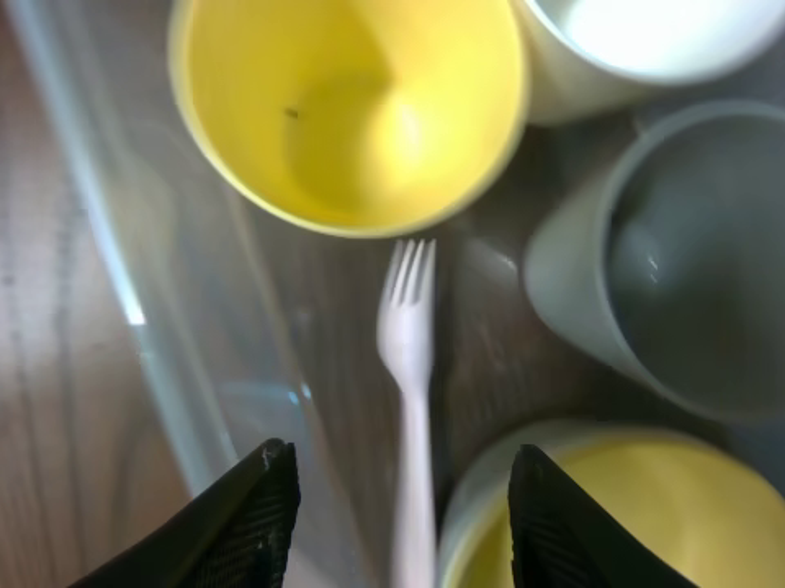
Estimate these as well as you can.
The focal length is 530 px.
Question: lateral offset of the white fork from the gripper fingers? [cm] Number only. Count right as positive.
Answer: 0.3

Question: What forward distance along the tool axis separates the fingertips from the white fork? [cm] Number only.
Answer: 11.8

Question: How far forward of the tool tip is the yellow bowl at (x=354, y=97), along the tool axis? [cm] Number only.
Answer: 13.9

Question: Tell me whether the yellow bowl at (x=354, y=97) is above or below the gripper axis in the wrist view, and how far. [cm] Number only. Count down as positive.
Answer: -5.5

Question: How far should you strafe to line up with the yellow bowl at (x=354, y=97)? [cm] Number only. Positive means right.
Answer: -1.7

